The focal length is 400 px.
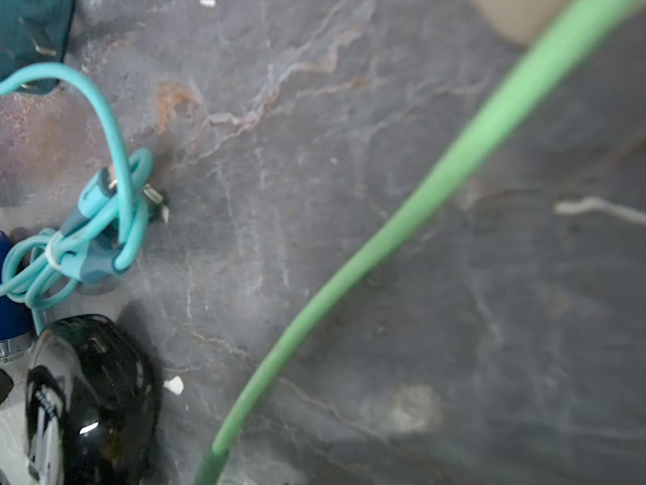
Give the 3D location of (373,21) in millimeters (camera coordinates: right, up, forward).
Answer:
(8, 36, 79)

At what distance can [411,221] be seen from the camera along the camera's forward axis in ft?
0.255

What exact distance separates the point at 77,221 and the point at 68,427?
0.061 metres

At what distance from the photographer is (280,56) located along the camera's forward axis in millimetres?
89

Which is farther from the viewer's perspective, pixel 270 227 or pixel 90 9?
pixel 90 9

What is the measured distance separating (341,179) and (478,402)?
45 millimetres

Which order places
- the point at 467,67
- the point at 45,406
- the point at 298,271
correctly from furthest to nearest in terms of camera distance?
1. the point at 45,406
2. the point at 298,271
3. the point at 467,67

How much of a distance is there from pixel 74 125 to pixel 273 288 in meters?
0.109

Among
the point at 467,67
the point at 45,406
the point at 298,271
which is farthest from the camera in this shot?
the point at 45,406

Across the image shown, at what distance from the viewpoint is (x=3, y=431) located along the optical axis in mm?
257

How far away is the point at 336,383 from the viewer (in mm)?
90

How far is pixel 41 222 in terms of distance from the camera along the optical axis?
0.556 feet

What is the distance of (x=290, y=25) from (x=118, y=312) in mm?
109

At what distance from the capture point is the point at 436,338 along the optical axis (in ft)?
0.256

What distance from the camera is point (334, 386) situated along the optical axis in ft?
0.297

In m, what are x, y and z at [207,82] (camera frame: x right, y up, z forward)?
(-0.030, 0.038, 0.101)

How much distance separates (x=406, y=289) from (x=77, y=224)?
0.095 meters

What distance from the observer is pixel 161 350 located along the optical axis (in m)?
0.126

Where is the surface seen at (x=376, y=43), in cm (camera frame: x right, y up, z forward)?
(0.8, 3.3, 7.9)

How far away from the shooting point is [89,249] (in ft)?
0.347

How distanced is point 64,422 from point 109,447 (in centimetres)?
1.7

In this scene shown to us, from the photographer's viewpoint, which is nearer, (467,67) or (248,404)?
(467,67)

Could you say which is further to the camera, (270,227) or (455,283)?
(270,227)
